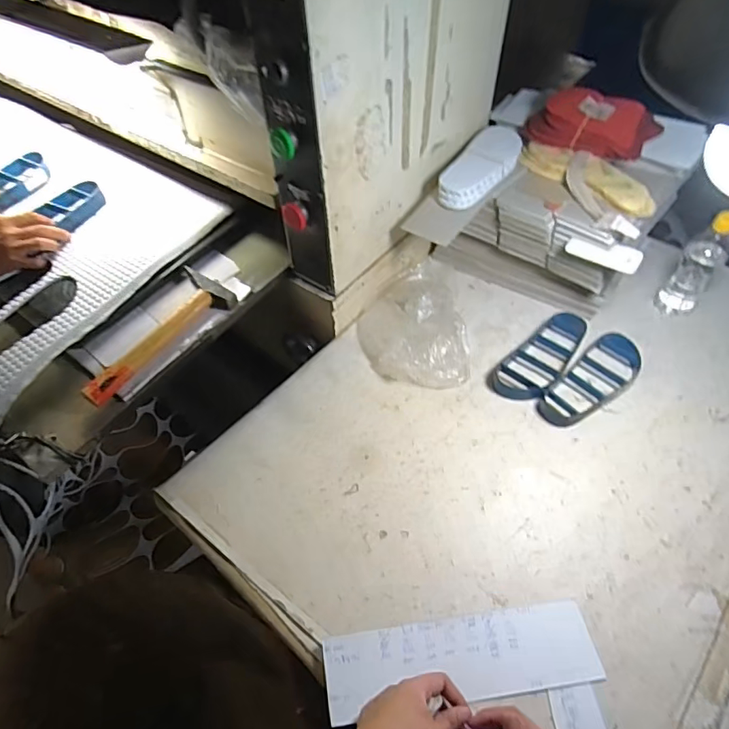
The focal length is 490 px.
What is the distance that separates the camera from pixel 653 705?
1.751 ft

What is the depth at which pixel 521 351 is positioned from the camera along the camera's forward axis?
0.857 metres

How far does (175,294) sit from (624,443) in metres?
0.755

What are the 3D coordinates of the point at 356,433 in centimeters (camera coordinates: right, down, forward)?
(-1.5, 11.1, 76.1)

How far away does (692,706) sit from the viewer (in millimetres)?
530

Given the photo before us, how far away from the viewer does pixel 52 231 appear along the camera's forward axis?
2.720 feet

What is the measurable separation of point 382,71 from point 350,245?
232mm

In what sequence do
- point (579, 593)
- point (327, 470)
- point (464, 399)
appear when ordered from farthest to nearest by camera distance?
point (464, 399)
point (327, 470)
point (579, 593)

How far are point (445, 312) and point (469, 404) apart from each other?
0.662 ft

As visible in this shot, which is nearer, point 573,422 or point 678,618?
point 678,618

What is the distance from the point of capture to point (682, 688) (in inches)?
21.33

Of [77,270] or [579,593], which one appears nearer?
[579,593]

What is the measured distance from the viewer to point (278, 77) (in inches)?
22.85

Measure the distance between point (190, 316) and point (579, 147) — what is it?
2.323 feet

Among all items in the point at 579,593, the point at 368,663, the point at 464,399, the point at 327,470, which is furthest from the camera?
the point at 464,399

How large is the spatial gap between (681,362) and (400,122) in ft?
1.953

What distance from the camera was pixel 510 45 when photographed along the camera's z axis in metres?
2.424

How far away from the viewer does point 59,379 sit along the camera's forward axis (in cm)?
71.8

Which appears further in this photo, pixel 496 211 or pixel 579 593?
pixel 496 211

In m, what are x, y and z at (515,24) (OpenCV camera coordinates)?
(0.682, -1.549, 2.400)

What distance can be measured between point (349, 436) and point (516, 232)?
0.454m

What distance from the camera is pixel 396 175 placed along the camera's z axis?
2.633 feet

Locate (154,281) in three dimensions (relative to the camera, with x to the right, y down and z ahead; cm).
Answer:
(-35.4, -13.6, 80.8)
